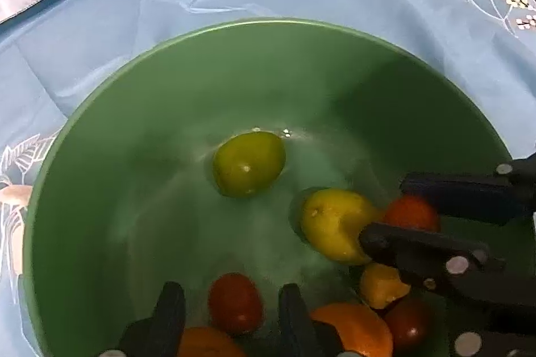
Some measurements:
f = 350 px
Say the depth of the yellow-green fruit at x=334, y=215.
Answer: 16.0 centimetres
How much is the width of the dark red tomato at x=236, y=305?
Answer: 2.6 centimetres
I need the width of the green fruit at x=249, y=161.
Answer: 4.3 centimetres
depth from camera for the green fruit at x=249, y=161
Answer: 18.2 centimetres
